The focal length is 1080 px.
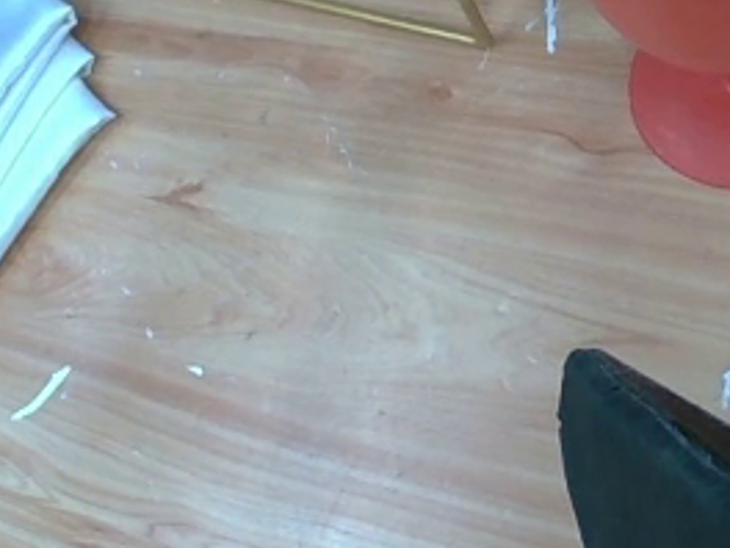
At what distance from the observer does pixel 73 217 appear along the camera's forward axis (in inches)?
17.52

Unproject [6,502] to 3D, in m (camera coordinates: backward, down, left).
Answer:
(-0.432, 0.093, 0.146)

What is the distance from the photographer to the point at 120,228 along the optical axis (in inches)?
17.20

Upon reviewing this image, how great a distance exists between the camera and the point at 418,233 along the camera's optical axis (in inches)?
15.57

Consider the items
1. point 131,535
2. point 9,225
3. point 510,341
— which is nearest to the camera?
point 510,341

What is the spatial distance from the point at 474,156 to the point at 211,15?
13.0cm

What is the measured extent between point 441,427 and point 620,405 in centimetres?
25.4

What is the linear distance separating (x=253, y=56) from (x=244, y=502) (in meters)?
0.17

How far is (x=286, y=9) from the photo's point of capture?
42.9 centimetres

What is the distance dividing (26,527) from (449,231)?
8.13 inches

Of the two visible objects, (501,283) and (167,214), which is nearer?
(501,283)

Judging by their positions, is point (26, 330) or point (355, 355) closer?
point (355, 355)

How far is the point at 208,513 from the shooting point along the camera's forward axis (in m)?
0.40

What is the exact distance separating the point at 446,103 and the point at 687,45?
16.6 centimetres

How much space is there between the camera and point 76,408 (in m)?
0.43

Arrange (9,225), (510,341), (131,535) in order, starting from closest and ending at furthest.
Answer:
(510,341) → (131,535) → (9,225)

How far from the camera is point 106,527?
41.5 cm

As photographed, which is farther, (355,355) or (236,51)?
(236,51)

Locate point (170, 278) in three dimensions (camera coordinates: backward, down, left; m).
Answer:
(-0.425, 0.002, 0.078)

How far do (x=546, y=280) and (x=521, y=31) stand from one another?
93 mm

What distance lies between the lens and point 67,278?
0.44m

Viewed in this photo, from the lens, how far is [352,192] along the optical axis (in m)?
0.41

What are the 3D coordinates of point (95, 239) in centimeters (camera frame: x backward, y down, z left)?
(-43.9, -1.4, 11.2)
